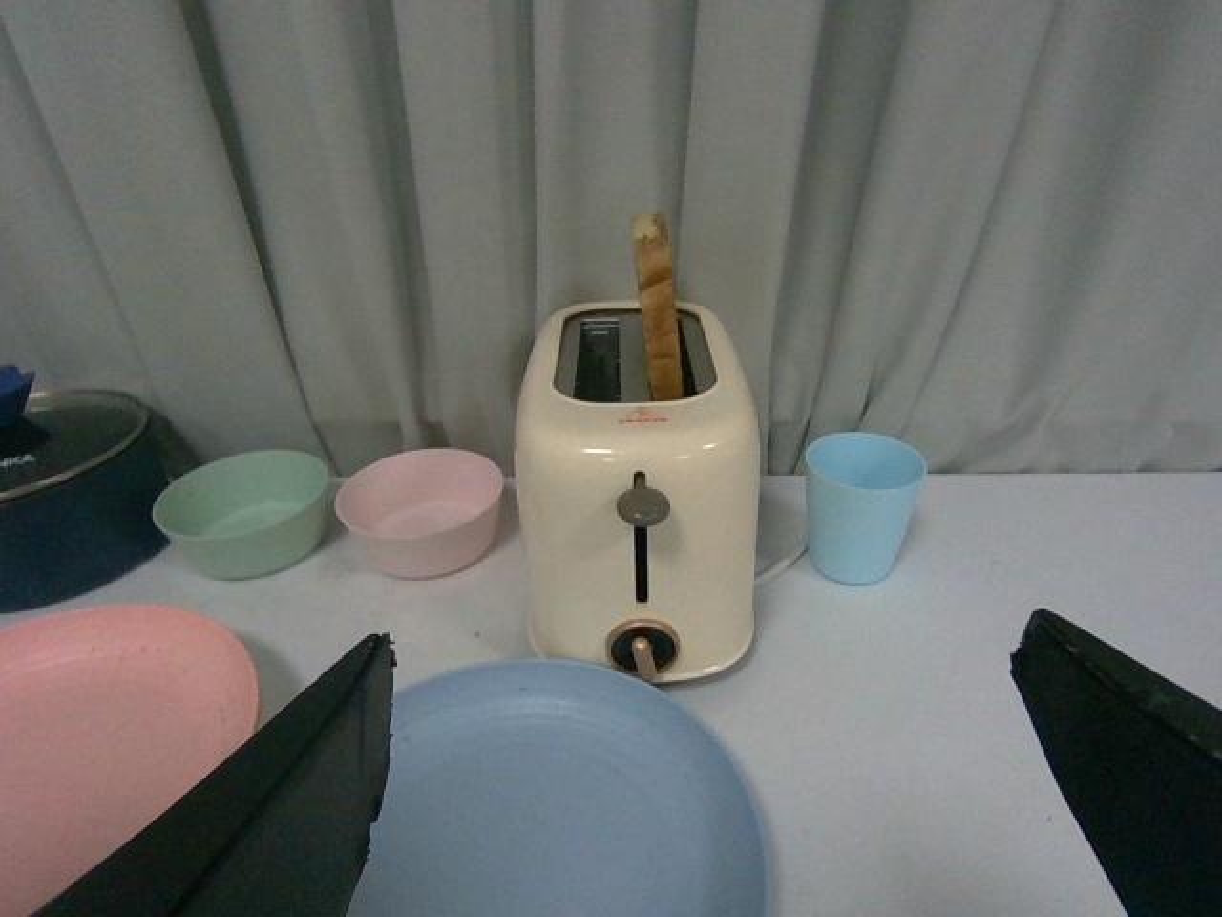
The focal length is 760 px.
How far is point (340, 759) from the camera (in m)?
0.087
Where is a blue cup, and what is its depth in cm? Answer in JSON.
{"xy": [850, 553], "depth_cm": 49.4}
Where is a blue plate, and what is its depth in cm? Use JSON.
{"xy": [554, 788], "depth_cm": 37.4}
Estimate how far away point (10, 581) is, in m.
0.493
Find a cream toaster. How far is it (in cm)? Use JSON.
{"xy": [638, 488], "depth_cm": 34.9}
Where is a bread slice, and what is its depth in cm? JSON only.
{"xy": [655, 266], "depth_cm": 40.2}
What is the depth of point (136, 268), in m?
0.516
